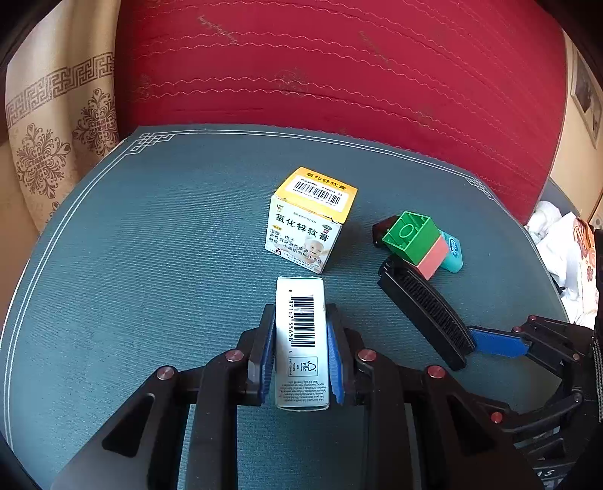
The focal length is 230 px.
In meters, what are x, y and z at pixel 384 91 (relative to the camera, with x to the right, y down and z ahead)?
(0.183, -0.338, 0.376)

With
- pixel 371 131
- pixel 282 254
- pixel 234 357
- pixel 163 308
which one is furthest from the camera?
pixel 371 131

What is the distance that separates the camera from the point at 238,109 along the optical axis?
0.38 m

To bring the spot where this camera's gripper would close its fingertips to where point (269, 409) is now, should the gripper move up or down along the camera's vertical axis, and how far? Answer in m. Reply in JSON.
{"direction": "down", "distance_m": 0.046}

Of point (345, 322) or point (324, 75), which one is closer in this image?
point (345, 322)

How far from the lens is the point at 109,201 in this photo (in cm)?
18.1

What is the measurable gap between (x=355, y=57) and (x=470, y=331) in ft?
1.59

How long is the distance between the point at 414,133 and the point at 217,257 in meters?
0.52

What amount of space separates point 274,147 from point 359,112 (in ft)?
0.79

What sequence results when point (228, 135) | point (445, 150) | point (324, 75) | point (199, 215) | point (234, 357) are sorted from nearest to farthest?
point (234, 357) < point (199, 215) < point (228, 135) < point (324, 75) < point (445, 150)

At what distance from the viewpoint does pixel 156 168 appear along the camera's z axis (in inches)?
9.07

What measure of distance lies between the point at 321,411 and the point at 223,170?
0.801 ft

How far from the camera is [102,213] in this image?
0.17 meters

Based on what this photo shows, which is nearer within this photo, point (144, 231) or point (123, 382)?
point (123, 382)

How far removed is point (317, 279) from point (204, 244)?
0.317 ft

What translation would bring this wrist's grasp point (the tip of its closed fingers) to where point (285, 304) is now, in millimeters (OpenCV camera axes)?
(-5, -10, -23)

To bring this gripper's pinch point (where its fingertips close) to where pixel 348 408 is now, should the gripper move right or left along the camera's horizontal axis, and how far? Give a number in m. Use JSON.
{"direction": "right", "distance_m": 0.028}

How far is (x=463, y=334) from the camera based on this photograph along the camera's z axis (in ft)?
0.41

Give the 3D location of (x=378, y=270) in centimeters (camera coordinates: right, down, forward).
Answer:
(6.4, 1.4, 17.5)

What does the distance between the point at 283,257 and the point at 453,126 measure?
0.58m

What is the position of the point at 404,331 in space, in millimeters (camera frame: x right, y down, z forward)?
(74, 54, 142)

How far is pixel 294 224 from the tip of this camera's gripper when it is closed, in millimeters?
53

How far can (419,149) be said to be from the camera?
1.535 ft

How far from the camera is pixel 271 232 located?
0.500 feet

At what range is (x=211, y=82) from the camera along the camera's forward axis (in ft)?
1.08

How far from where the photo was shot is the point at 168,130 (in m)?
0.32

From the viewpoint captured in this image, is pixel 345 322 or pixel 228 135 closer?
pixel 345 322
